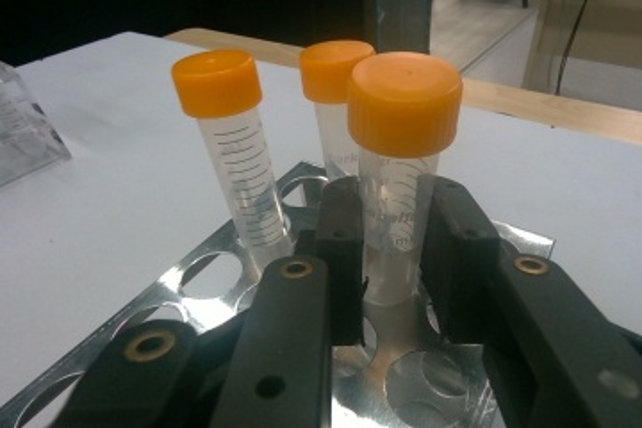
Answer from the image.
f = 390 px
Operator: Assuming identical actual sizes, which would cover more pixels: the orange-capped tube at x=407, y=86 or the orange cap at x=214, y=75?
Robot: the orange-capped tube
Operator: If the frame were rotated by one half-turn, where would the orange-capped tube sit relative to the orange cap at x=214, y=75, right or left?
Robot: left
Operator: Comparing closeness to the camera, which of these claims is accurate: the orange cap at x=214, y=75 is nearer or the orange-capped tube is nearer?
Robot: the orange-capped tube is nearer
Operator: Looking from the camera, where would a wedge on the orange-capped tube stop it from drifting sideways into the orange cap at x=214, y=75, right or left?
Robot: left
